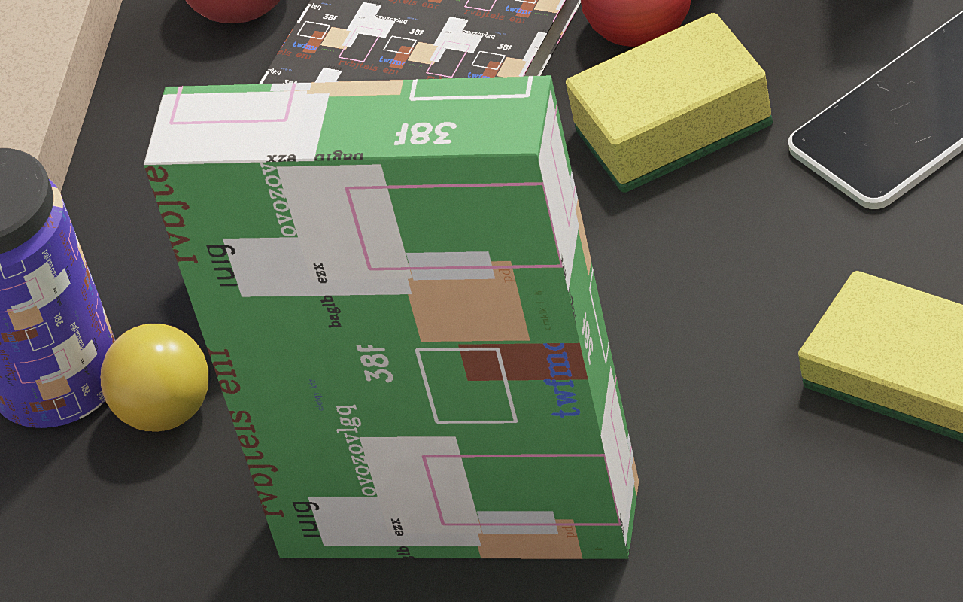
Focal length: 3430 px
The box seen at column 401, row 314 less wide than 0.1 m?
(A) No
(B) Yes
(A) No
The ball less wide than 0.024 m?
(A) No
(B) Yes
(A) No
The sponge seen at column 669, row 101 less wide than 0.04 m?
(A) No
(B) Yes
(A) No
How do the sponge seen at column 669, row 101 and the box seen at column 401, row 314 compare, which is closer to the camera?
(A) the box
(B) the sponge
(A) the box
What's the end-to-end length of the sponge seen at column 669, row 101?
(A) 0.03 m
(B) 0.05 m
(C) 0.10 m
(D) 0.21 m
(C) 0.10 m
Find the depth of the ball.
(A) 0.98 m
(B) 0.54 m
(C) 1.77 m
(C) 1.77 m
